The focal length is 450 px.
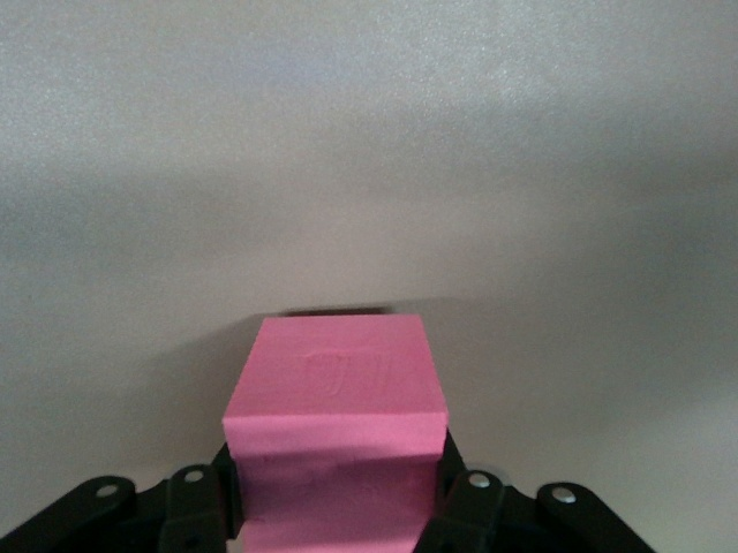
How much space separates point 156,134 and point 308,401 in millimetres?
104

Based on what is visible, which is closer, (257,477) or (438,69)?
(257,477)

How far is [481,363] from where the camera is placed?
0.672 feet

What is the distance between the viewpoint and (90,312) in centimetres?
16.5

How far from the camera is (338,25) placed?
5.89 inches

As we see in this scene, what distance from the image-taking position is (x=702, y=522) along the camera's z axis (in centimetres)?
27.2

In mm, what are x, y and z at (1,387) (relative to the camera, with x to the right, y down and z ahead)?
(-141, 40, 168)

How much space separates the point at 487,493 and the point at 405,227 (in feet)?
0.331

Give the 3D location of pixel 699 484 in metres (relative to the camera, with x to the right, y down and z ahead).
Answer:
(0.191, 0.119, 0.259)

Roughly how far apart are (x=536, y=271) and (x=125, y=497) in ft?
0.547

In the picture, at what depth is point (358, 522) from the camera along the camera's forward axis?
0.130 m

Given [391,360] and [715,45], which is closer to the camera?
[391,360]

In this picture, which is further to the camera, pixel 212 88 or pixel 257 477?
pixel 212 88

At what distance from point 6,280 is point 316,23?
0.461 feet

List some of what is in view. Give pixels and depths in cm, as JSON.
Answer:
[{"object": "pink block", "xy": [336, 403], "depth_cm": 12.0}]

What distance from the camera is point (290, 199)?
6.51 inches

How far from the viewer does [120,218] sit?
0.157m

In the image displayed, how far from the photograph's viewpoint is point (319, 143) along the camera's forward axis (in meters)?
0.161
